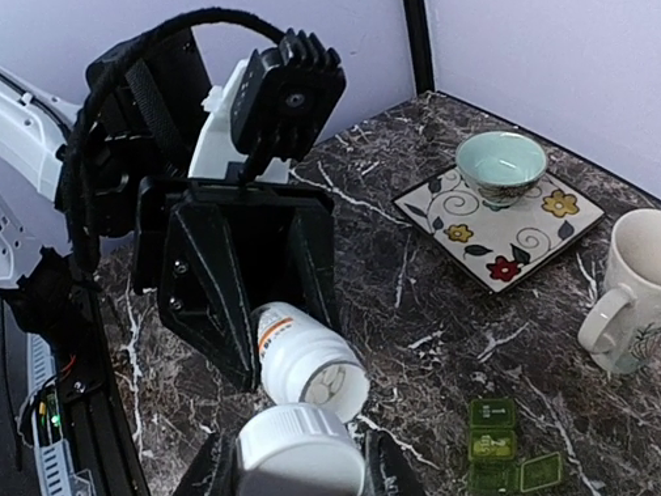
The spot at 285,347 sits 145 millimetres from the camera.
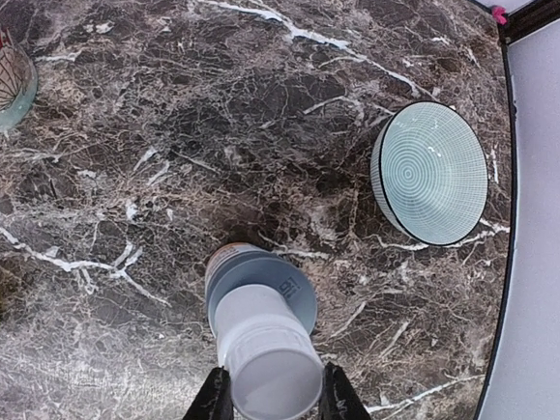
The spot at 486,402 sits 358 millimetres from the camera.
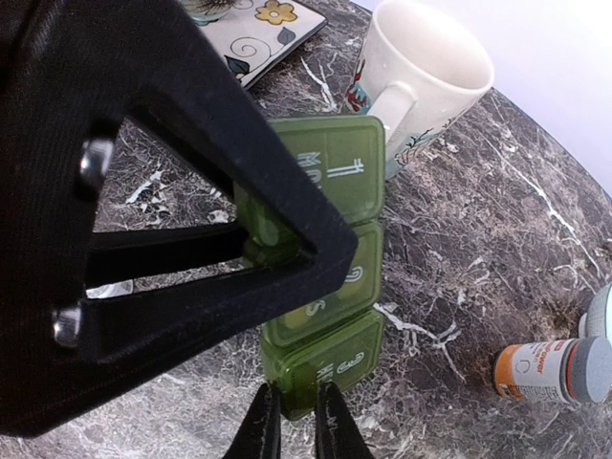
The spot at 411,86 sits 169 millimetres from the camera.
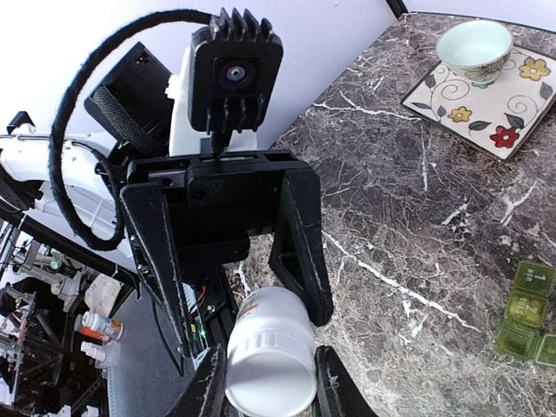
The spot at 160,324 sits 583 millimetres from the camera.
